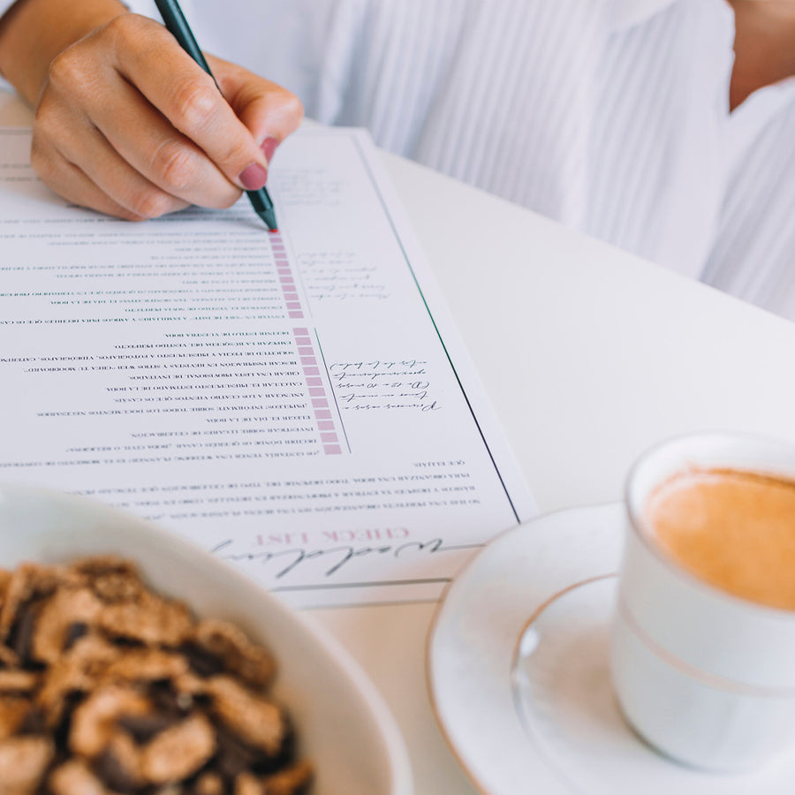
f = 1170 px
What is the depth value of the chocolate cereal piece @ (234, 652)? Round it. I'd say 28 cm.
